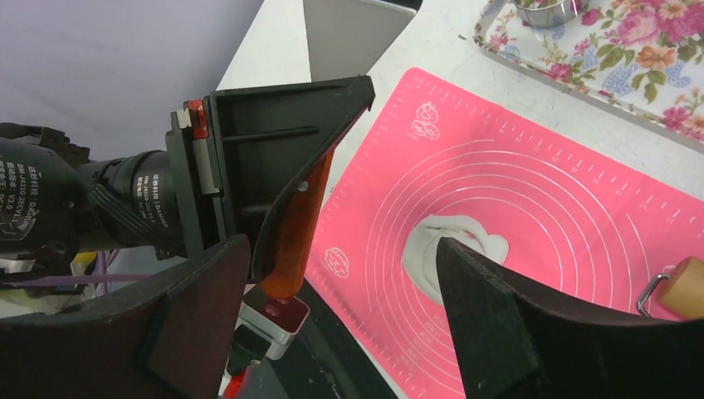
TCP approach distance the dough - 13 cm
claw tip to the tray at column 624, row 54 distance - 32 cm
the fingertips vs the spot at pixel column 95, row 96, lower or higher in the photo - lower
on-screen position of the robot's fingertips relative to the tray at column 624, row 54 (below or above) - below
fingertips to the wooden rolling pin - 25 cm
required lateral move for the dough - right
